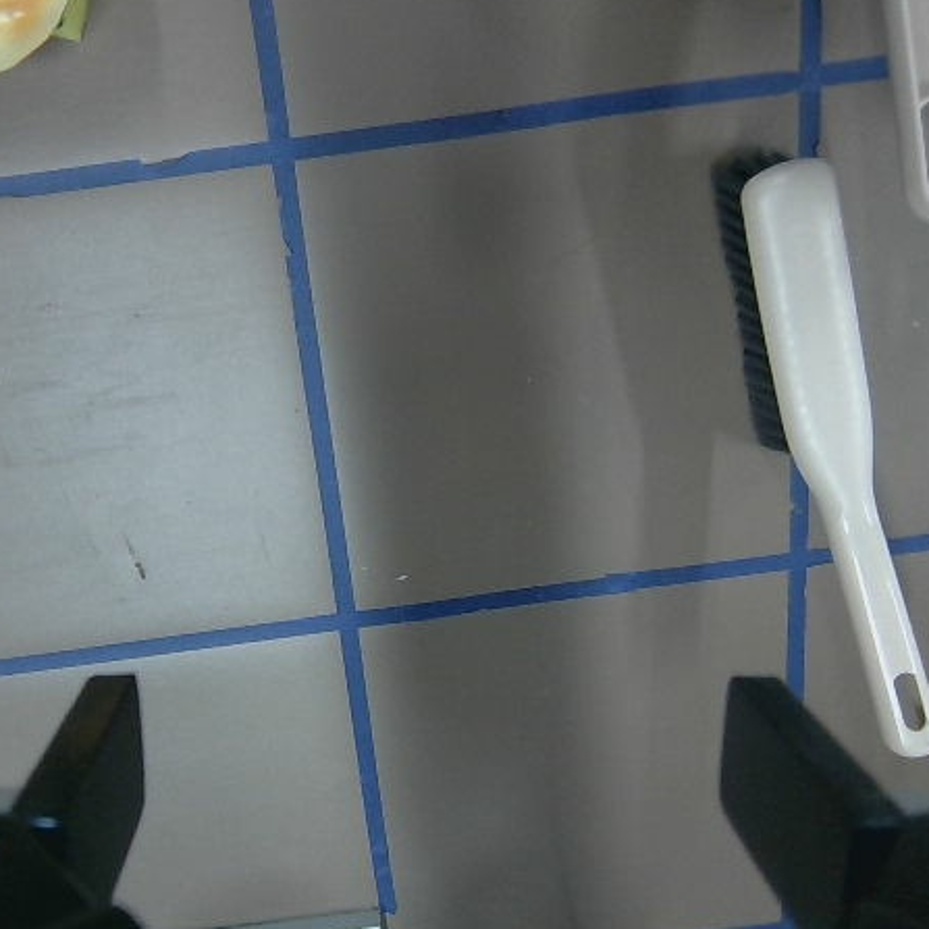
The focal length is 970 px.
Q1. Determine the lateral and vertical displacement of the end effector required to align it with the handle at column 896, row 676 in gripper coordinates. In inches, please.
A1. 8.9 inches right, then 4.5 inches down.

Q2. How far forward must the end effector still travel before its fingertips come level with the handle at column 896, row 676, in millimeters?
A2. Roughly 271 millimeters.

